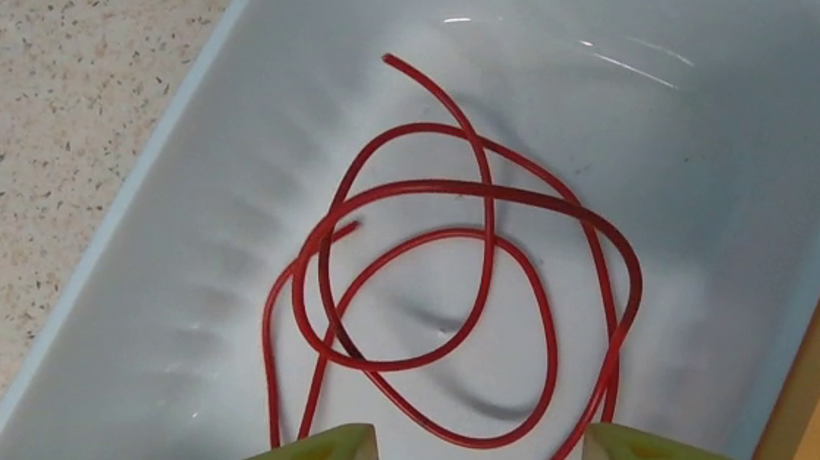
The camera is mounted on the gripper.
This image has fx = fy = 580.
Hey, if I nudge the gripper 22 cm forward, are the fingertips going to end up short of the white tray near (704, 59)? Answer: No
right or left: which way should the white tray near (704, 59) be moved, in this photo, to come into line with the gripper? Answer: Left
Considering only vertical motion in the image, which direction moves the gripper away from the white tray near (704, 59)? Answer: Down
